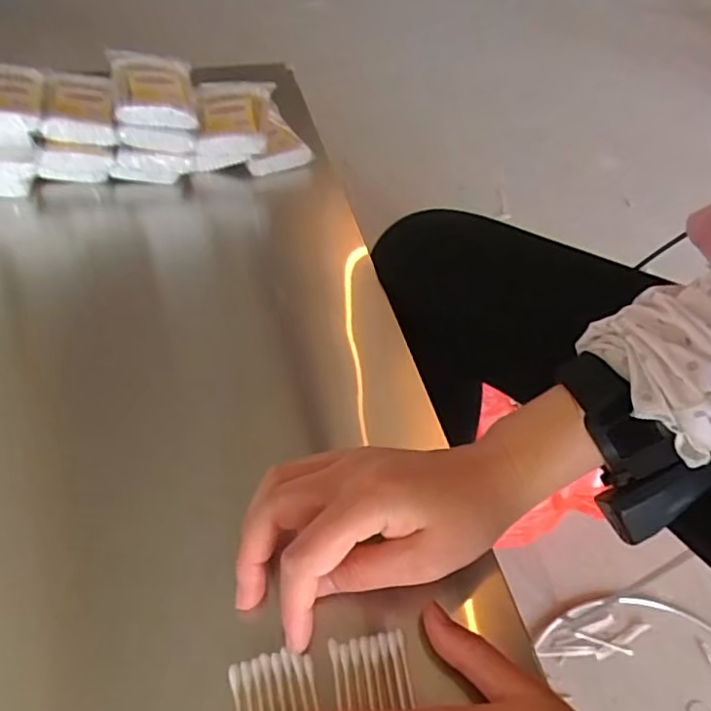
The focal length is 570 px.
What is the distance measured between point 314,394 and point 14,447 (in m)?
0.29

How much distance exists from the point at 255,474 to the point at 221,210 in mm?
274

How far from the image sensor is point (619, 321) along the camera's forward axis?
29.1 cm

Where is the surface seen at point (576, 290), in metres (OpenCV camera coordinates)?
(0.164, -0.048, 0.422)

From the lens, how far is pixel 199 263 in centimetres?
51.9

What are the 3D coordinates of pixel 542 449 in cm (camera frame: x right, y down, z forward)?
(9.1, 4.6, 27.7)

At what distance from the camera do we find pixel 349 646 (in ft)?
0.88

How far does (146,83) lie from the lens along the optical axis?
443 mm

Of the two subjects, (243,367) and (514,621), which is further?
(243,367)

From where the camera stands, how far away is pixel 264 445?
60.7cm

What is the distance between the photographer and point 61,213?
47.9 centimetres

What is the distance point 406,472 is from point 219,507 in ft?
1.30

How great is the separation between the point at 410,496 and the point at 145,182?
360 mm

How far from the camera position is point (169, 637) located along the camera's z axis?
57.4 centimetres

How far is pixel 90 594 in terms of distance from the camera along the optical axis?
1.869 ft

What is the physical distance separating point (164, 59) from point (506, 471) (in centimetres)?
42.0

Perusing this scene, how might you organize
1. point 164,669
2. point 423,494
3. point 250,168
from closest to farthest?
1. point 423,494
2. point 250,168
3. point 164,669

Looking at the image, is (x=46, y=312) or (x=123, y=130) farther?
(x=46, y=312)

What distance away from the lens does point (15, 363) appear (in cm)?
52.6

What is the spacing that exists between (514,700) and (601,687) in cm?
53.5

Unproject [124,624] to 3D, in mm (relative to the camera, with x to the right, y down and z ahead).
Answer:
(-227, 264, 569)

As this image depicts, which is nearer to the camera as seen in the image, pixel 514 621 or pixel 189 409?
pixel 514 621

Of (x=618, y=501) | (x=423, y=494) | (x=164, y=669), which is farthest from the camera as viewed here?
(x=164, y=669)
